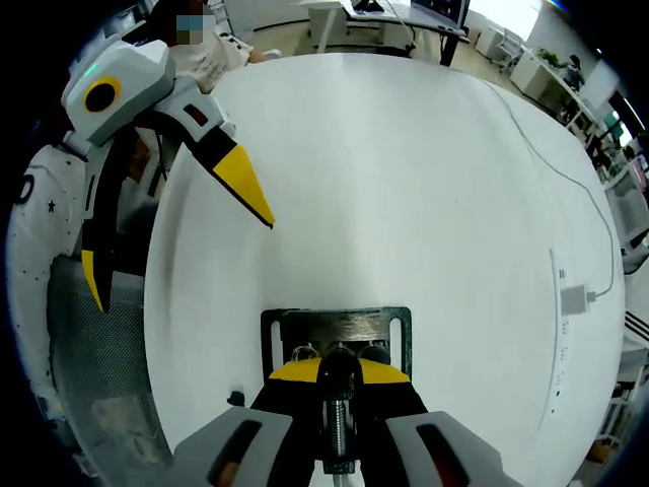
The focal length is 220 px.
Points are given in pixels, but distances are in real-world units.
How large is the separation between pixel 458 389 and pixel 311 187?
0.269 m

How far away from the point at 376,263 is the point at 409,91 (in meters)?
0.299

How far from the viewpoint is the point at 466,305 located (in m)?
0.189

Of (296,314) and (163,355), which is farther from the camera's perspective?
(163,355)

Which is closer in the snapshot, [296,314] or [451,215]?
[296,314]

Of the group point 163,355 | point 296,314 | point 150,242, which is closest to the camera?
point 296,314

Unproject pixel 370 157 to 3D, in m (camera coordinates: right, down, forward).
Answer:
(0.042, -0.116, 0.228)

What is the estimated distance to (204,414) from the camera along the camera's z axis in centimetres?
16.5

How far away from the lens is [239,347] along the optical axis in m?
0.185

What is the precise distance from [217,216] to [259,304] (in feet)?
0.368

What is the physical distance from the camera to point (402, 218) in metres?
0.210

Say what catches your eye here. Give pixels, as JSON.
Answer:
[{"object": "small black rubber stopper", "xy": [339, 368]}]

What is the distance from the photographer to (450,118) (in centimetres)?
24.8

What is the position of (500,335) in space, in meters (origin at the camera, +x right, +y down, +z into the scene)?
(0.188, 0.088, 0.179)

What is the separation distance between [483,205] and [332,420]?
0.915 ft

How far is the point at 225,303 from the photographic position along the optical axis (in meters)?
0.195

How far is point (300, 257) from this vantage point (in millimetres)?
204

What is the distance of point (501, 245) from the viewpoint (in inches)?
7.96
